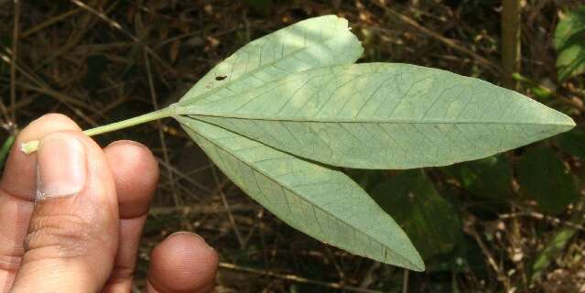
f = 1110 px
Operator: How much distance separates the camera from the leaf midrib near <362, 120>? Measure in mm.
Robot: ~275mm.
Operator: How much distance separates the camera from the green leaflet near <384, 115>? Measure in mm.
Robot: ~274mm.
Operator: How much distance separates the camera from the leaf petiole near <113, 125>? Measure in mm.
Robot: ~284mm.
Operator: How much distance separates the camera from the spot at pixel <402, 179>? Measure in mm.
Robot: ~354mm.
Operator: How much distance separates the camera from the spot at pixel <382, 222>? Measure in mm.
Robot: ~274mm.
